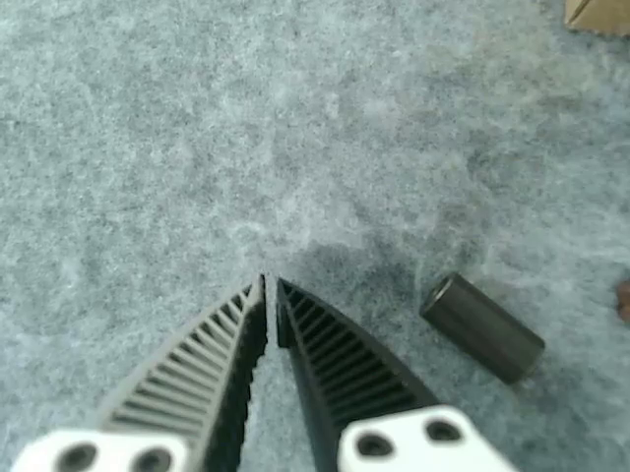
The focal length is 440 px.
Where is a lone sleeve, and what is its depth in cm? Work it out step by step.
Position in the image: (482, 328)
Edges: (465, 350), (499, 306)
Size in pixels = √((499 − 465)² + (350 − 306)²) = 56 px
Actual size ≈ 1.6 cm
Depth = focal length × actual size / size in pixels = 440 × 1.6 / 56 = 12.6 cm
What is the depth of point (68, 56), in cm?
16.5
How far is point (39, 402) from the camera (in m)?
0.146
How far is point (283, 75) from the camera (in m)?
0.157
